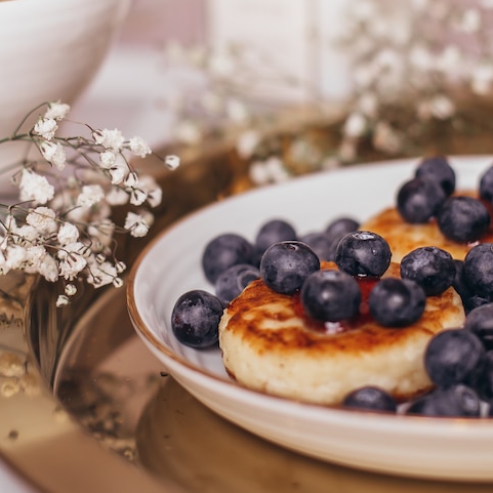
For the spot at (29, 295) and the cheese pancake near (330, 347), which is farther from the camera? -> spot at (29, 295)
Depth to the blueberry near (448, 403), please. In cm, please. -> 35.0
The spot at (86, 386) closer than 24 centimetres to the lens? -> No.
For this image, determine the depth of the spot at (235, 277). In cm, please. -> 44.1
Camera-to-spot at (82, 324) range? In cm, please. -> 44.2
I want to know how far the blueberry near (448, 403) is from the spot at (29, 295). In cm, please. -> 14.1
